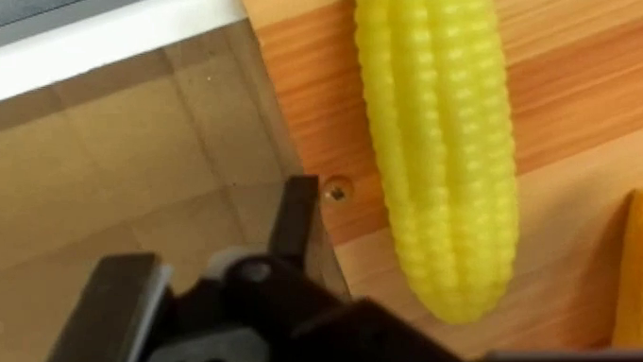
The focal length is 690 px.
1. Can you see a ribbed corn cob?
yes
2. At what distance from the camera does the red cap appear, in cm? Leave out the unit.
not in the image
